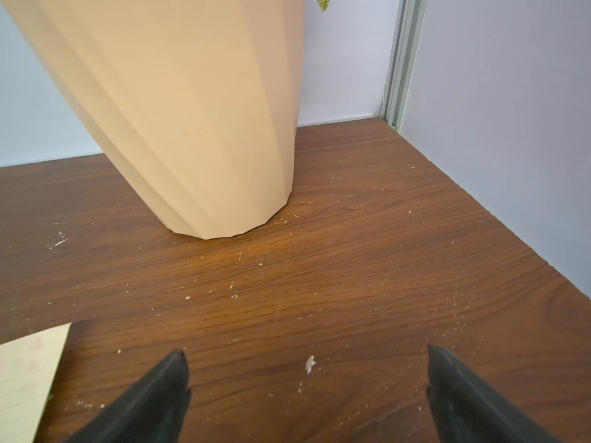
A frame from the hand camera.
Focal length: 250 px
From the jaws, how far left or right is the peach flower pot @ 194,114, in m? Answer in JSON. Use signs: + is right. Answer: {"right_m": -0.069}
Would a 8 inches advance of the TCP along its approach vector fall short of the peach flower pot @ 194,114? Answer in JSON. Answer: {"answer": false}
